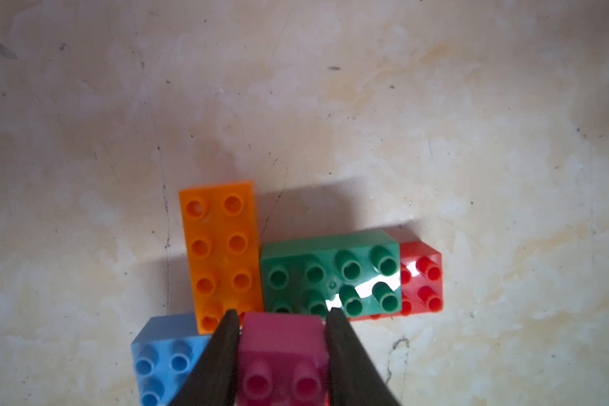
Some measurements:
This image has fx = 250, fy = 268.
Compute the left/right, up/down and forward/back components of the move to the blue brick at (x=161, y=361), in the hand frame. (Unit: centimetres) left by 5.6 cm; down by 3.4 cm; forward by 0.5 cm
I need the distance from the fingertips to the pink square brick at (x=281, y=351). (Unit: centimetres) 2.1 cm
